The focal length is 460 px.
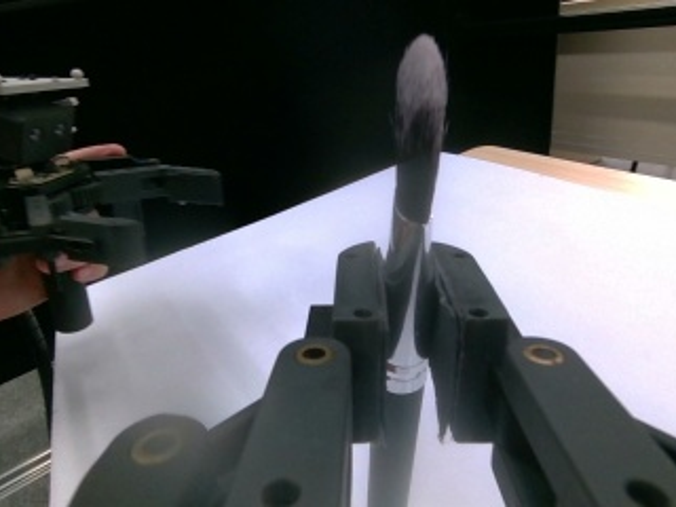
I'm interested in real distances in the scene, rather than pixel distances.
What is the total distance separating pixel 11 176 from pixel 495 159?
54.8 centimetres

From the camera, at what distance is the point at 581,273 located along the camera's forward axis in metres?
0.332

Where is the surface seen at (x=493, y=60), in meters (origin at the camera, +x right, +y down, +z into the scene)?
(0.382, -0.475, 1.104)

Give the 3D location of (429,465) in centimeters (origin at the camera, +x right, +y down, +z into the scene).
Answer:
(4.6, 10.7, 22.8)

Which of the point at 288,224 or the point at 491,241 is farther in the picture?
the point at 288,224

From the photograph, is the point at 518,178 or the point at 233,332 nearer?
the point at 233,332

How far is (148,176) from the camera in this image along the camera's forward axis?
309 millimetres

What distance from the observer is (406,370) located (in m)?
0.093

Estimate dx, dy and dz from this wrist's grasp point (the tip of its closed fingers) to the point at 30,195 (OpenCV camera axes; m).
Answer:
(-0.183, -0.040, 0.147)

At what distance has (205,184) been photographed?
0.320 meters

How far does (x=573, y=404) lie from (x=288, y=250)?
42.3 cm

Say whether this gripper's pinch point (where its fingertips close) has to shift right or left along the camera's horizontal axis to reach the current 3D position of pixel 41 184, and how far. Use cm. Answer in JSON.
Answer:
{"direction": "left", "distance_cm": 17.9}

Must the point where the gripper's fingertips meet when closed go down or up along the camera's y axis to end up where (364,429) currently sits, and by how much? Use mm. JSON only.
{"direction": "down", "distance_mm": 21}

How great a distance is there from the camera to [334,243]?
0.461 m

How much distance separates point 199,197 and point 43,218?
0.109 m

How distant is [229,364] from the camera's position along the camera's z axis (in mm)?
332

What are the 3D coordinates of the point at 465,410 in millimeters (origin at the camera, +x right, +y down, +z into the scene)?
(22, 27, 77)

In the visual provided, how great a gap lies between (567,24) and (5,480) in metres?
1.783

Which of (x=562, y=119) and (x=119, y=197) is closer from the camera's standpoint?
(x=119, y=197)

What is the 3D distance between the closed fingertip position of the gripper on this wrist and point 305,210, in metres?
0.446

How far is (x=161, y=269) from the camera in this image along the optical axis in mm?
493

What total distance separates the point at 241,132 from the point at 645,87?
1218 millimetres

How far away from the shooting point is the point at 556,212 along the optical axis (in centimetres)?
41.6

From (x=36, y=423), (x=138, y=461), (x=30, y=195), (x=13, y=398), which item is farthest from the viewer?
(x=13, y=398)

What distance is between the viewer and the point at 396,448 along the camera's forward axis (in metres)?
0.104

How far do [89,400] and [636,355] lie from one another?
35.8cm

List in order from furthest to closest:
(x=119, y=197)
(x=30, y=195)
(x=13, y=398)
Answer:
(x=13, y=398)
(x=119, y=197)
(x=30, y=195)
